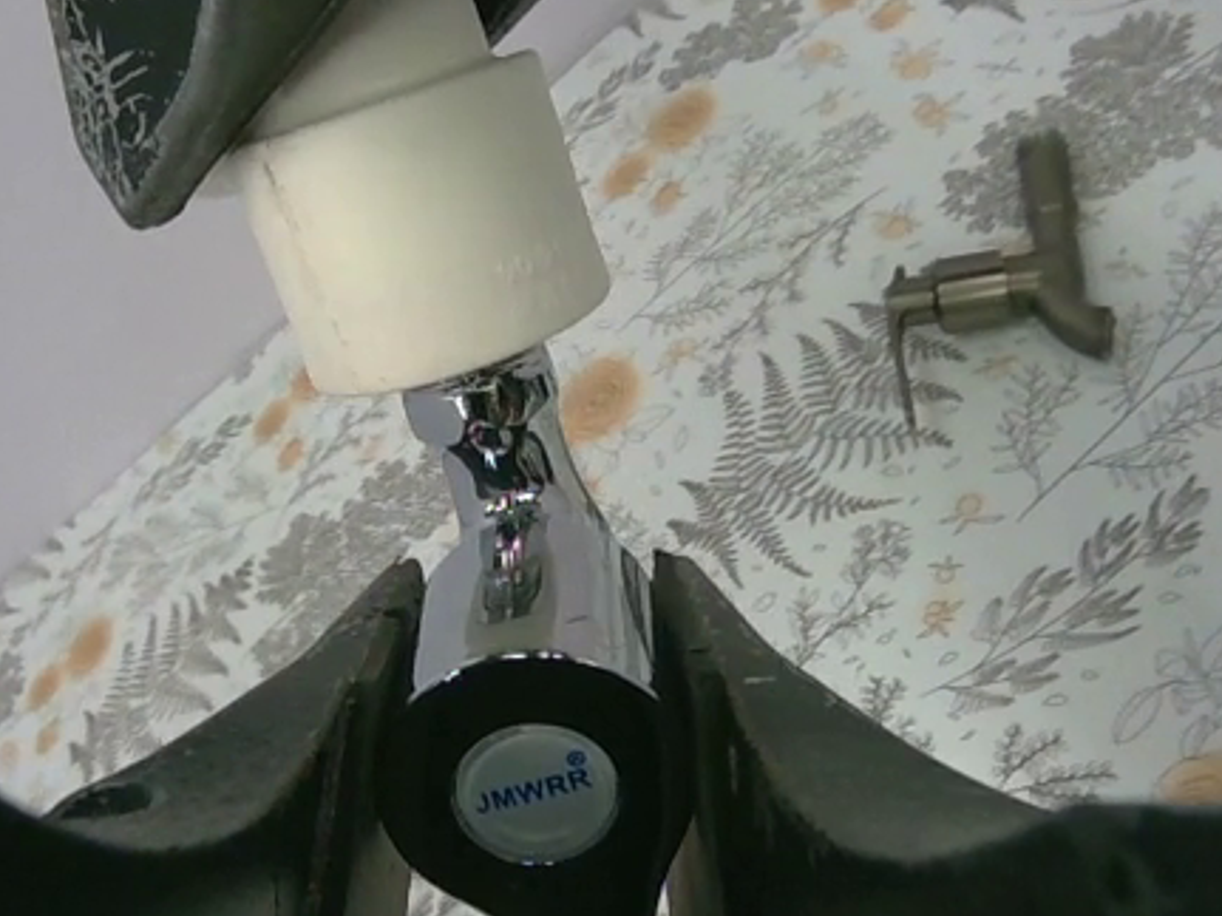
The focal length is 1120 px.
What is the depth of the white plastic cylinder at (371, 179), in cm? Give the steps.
Physical span: about 3.5 cm
Endpoints: (255, 232), (550, 100)
Span in the image = sqrt((550 - 255)^2 + (232 - 100)^2) = 323 px
Depth = focal length * physical span / span in the image = 1120 * 3.5 / 323 = 12.1 cm
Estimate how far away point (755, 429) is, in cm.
46.9
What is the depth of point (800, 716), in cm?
9.2
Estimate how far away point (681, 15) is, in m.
0.642
